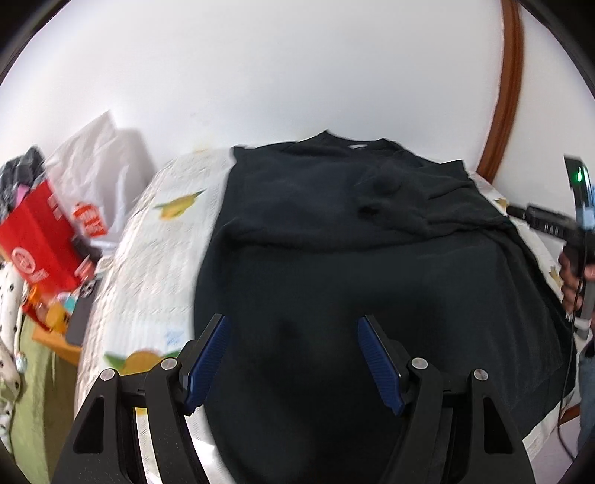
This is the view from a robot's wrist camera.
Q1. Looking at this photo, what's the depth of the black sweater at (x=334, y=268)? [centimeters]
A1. About 22.2 centimeters from the camera.

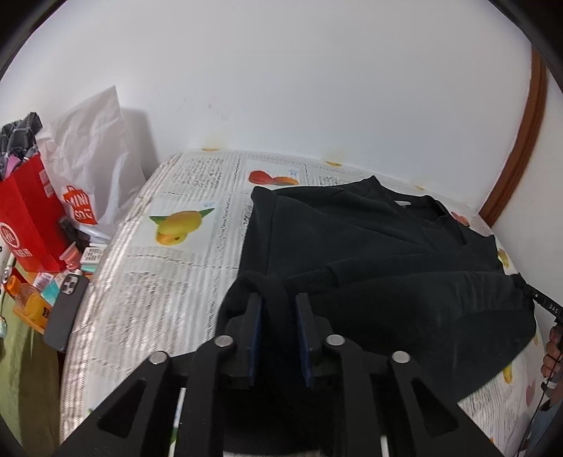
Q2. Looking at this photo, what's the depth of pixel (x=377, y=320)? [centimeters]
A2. About 14.2 centimeters from the camera.

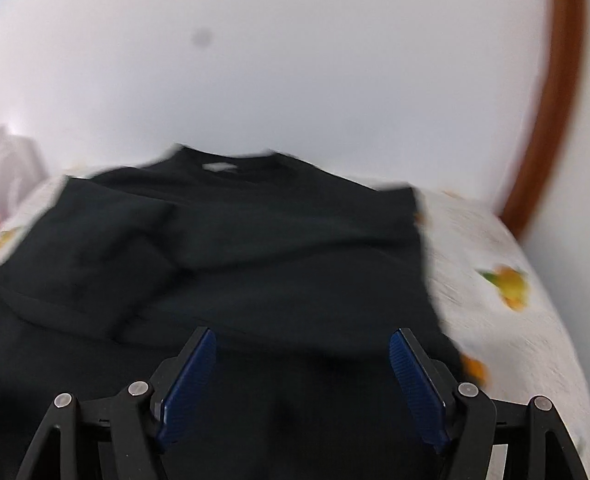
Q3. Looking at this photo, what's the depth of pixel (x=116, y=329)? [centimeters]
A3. About 21.8 centimeters from the camera.

